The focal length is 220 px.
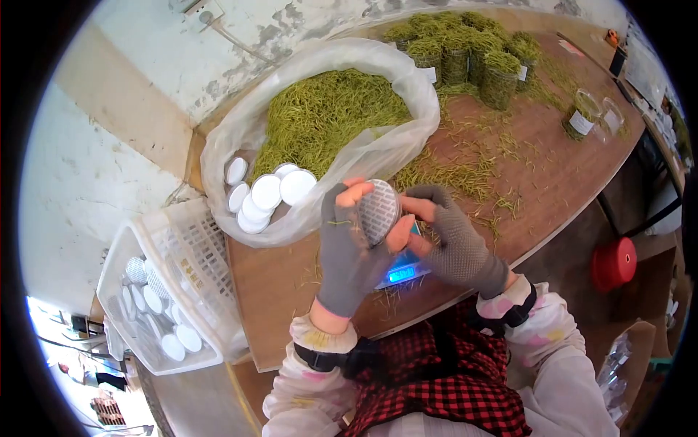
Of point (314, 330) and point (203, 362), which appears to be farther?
point (203, 362)

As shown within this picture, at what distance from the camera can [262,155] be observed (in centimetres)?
54.7

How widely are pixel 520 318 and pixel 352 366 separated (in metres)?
0.239

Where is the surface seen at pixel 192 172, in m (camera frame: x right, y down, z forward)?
(-0.469, -0.144, 0.480)

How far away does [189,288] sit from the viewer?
13.76 inches

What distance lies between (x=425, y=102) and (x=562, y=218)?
14.84 inches

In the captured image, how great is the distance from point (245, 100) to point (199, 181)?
0.821 ft

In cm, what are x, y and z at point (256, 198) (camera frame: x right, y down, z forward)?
(-24.0, -5.8, 47.5)

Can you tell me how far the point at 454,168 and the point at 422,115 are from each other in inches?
4.93

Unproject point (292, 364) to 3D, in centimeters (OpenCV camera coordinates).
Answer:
(-9.2, 18.9, 24.8)

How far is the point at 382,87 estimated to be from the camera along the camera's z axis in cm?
49.9

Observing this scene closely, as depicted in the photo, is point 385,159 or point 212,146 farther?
point 212,146

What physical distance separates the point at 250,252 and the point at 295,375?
327 mm

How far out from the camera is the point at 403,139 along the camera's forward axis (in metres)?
0.396

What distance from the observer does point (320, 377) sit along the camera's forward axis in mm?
244

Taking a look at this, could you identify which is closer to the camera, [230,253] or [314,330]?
[314,330]

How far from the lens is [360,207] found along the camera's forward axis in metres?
0.267

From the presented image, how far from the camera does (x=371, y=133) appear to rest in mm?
428

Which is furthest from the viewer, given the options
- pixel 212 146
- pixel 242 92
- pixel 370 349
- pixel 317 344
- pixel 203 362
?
pixel 242 92

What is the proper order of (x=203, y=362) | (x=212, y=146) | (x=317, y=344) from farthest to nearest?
(x=212, y=146), (x=203, y=362), (x=317, y=344)

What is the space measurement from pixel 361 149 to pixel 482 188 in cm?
24.5

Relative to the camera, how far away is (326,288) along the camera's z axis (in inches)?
9.90

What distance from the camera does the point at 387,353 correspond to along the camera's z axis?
0.388 meters
